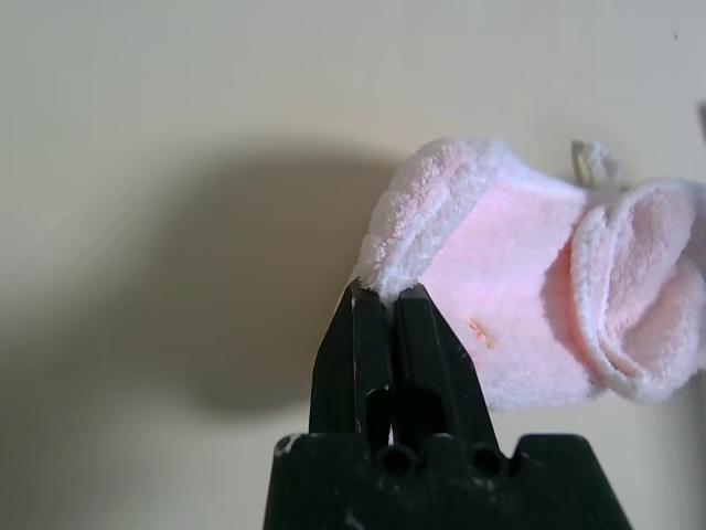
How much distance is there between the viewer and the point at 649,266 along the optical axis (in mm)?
220

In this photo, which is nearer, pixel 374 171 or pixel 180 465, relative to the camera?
pixel 180 465

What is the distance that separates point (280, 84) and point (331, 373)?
0.14m

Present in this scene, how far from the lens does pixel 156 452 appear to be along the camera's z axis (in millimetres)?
136

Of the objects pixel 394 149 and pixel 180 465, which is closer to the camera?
pixel 180 465

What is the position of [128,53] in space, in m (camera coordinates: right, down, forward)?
(-0.078, -0.077, 0.155)

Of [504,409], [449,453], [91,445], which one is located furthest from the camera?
[504,409]

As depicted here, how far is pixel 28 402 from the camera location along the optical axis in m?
0.12

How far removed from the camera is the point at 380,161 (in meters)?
0.20

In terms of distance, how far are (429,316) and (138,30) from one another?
148 millimetres

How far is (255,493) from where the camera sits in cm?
14.6

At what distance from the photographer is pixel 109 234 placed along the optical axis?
5.58 inches

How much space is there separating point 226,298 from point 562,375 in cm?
15.0

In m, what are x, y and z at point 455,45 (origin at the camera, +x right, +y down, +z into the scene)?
(0.060, -0.123, 0.240)

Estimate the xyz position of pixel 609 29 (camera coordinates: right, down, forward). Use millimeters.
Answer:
(202, -184, 331)

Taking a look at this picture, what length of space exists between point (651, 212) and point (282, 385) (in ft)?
0.67

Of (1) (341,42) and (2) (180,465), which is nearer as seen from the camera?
(2) (180,465)

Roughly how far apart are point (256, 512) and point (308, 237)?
3.90 inches

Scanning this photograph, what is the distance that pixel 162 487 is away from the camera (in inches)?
5.30

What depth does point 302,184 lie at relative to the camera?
0.583 feet

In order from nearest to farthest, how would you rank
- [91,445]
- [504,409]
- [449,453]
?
1. [449,453]
2. [91,445]
3. [504,409]

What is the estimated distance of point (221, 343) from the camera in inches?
5.92

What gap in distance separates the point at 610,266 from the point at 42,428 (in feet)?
0.79
